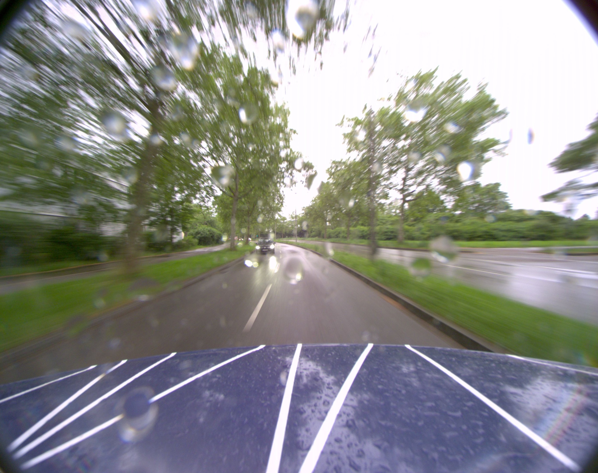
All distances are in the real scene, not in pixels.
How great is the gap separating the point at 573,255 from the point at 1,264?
30.4m

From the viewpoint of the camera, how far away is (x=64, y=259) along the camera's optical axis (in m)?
11.8

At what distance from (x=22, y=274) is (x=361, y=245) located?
1091 inches

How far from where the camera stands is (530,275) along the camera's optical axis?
297 inches

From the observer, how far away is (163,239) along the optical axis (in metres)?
21.1

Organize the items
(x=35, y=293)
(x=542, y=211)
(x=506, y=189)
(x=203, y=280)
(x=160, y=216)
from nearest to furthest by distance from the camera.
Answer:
(x=35, y=293) < (x=203, y=280) < (x=160, y=216) < (x=542, y=211) < (x=506, y=189)

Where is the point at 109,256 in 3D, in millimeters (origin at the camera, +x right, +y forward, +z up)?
(-13718, 15070, -1256)

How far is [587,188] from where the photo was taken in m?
18.9

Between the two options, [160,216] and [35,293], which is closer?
[35,293]

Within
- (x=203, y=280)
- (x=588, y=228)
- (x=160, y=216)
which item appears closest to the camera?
(x=203, y=280)

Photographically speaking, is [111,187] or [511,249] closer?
[111,187]

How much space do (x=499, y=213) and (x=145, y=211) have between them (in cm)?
5599

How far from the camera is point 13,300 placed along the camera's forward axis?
17.7ft

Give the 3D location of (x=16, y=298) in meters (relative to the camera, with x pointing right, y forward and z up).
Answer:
(-7.31, 5.42, -1.52)

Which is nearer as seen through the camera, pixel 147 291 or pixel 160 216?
pixel 147 291

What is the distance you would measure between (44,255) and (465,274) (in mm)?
21479

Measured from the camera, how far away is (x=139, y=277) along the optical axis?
23.6 feet

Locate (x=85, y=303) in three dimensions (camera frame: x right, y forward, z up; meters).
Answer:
(-5.27, 5.14, -1.58)

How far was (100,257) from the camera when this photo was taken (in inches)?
548

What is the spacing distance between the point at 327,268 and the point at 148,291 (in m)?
7.23

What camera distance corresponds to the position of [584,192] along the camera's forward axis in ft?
52.5

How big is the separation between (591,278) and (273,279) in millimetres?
10866

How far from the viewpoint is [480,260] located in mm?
11885
